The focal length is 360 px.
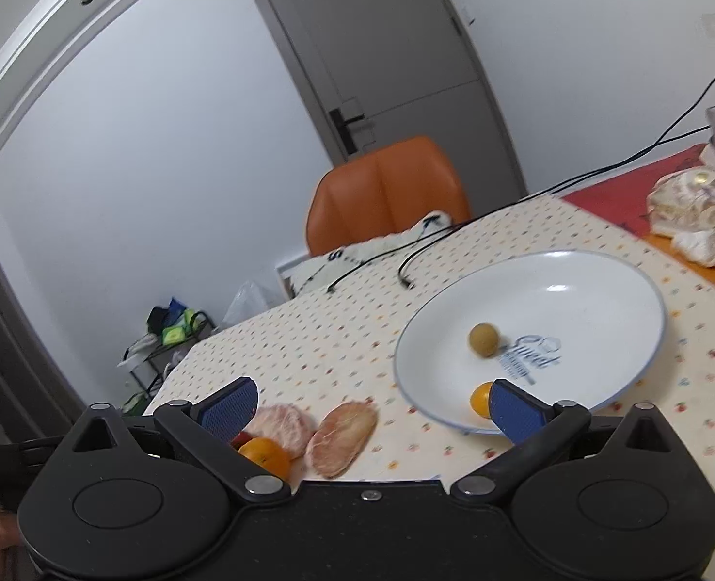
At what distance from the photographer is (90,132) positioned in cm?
151.8

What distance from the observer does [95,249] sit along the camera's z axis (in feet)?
5.85

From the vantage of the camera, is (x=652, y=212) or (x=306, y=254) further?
(x=306, y=254)

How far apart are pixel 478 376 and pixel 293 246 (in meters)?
1.64

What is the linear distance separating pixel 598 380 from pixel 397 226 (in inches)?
32.59

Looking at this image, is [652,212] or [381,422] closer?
[381,422]

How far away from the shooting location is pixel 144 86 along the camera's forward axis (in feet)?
4.77

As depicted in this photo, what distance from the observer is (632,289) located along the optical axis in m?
0.21

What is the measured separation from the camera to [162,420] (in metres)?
0.08

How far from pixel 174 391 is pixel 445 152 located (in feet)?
5.16

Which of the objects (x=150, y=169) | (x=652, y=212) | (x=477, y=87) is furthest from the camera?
(x=150, y=169)

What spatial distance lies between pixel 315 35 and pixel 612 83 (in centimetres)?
131.8

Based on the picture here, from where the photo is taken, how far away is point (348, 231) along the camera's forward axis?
1016mm

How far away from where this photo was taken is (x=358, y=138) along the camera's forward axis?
1613 millimetres

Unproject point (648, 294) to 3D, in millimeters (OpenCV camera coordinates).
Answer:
(202, 2, 192)

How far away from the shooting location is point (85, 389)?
2.17 meters

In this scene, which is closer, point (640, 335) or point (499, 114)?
point (640, 335)

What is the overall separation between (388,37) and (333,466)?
5.853 ft

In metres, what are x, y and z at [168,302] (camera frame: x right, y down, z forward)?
(-1.108, 0.070, 1.921)

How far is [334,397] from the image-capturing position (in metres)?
0.32

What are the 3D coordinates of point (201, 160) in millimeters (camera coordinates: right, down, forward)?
(-794, -657, 1634)

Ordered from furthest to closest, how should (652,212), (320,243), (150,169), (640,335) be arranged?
(150,169) → (320,243) → (652,212) → (640,335)

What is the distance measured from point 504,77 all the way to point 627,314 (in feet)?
4.99
